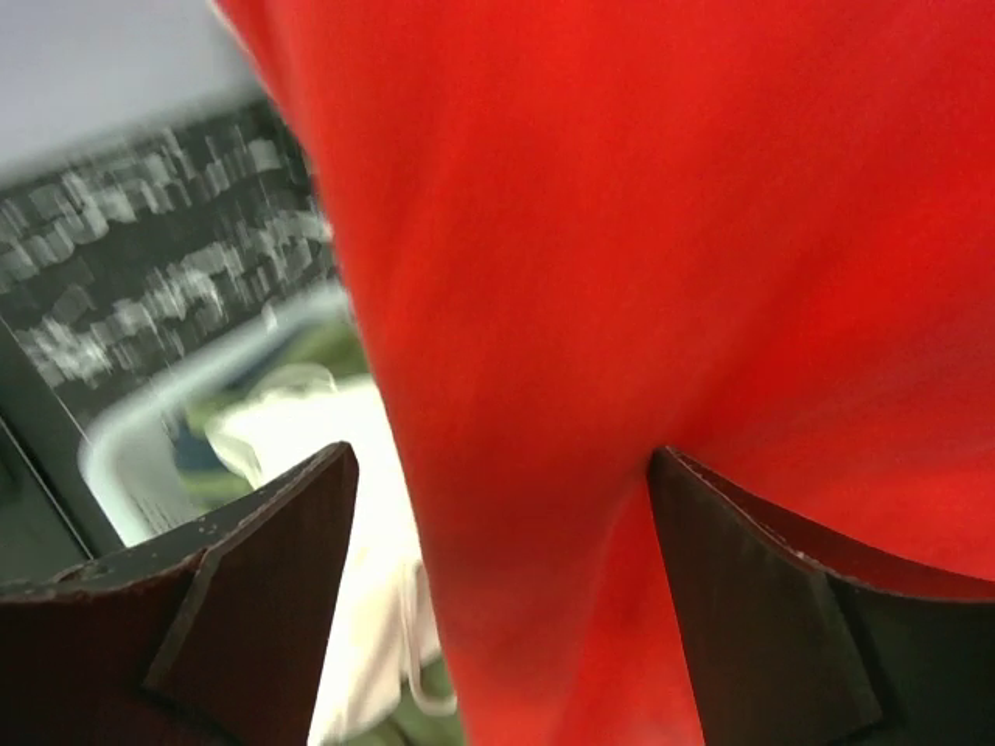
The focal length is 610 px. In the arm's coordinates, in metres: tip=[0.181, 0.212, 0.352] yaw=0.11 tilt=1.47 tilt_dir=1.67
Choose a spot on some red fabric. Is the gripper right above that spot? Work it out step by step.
Red fabric: at (638, 226)
Going straight down, the gripper lands at: (496, 458)
Error right in the picture ≈ 0.021 m
Error up in the picture ≈ 0.026 m
Picture right, in the arm's axes = (cos(yaw), sin(yaw)) = (cos(0.11), sin(0.11)) = (0.994, 0.110)
Picture up, in the arm's axes = (-sin(yaw), cos(yaw)) = (-0.110, 0.994)
Move = error right × picture right + error up × picture up = 0.021 × (0.994, 0.110) + 0.026 × (-0.110, 0.994) = (0.018, 0.028) m
New position = tip + move = (0.181, 0.212) + (0.018, 0.028) = (0.199, 0.240) m
Distance to move = √(0.018² + 0.028²) = 0.033 m
Lined up (within 0.02 m)? 0.033 ≥ 0.02, so no
